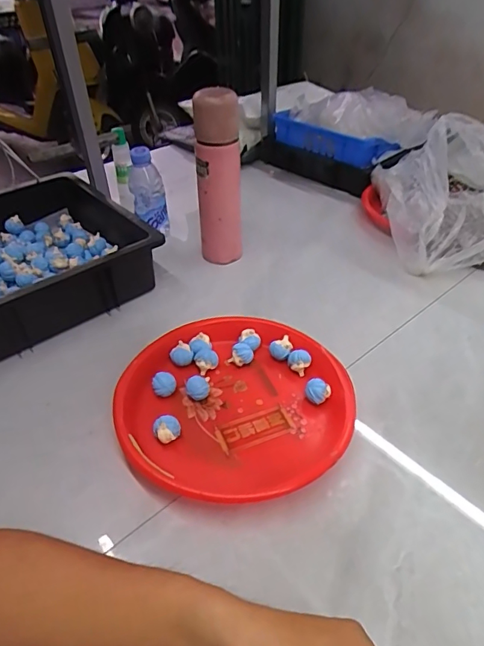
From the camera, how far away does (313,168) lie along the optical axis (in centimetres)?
96.9

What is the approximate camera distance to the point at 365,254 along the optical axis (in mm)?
755

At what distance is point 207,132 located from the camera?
2.019 feet

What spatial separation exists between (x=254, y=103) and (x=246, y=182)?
7.34 inches

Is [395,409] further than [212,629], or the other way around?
[395,409]

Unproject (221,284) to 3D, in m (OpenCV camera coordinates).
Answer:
(-0.032, -0.061, 0.725)

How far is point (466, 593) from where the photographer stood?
37.8 centimetres

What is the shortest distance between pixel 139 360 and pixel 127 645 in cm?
29.1

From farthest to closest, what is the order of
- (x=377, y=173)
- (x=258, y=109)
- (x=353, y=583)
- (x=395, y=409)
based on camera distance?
1. (x=258, y=109)
2. (x=377, y=173)
3. (x=395, y=409)
4. (x=353, y=583)

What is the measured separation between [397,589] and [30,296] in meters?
0.488

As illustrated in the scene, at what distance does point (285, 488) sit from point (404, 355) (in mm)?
267

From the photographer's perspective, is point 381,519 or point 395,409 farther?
point 395,409

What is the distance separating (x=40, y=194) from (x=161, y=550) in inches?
23.87

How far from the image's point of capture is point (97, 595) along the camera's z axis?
319 mm

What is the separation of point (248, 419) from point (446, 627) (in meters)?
0.253

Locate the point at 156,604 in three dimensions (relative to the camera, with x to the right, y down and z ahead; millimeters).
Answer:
(-57, 190, 309)

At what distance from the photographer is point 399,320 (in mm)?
643

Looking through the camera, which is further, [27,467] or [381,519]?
[27,467]

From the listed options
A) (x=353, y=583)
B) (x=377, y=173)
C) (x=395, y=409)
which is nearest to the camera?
(x=353, y=583)

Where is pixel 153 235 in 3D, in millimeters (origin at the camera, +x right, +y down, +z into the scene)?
(-122, -121, 632)

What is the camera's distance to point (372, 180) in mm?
872

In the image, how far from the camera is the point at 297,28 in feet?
7.299

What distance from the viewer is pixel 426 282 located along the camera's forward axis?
27.63 inches
